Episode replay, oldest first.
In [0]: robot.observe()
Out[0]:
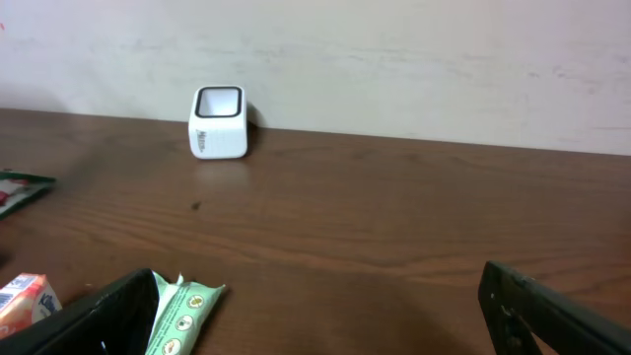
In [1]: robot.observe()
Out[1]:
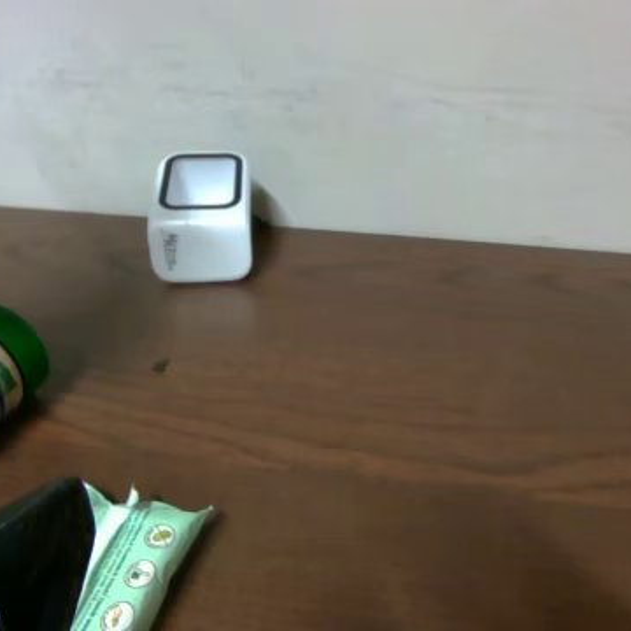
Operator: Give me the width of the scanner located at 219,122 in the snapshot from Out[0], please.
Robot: 3.5 inches
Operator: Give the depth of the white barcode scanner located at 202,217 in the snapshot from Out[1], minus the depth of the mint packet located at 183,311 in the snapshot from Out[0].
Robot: 9.4 inches
